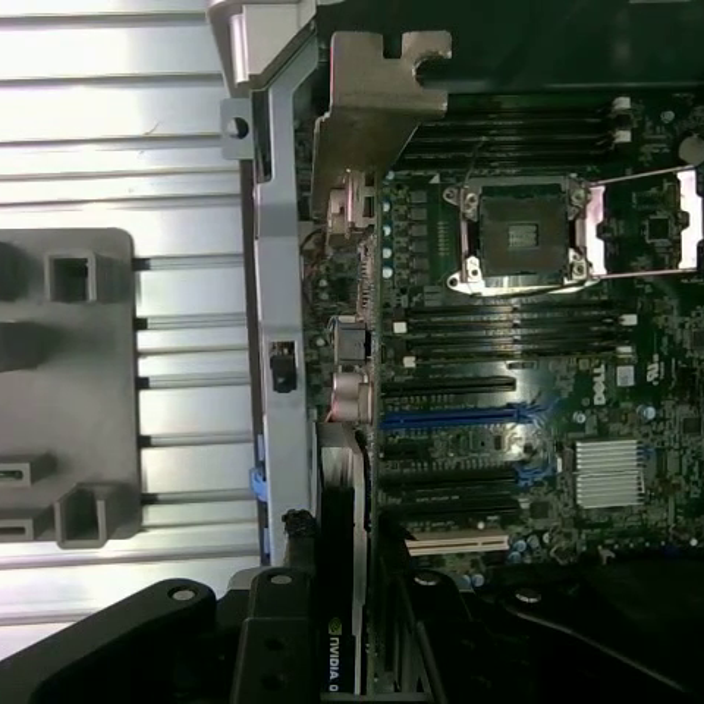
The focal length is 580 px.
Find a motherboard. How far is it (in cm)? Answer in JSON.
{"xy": [518, 336], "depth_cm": 37.5}
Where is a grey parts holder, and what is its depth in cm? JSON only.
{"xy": [13, 367], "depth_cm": 34.8}
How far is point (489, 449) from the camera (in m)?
0.380
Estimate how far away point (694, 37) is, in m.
0.302
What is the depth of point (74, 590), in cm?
39.4
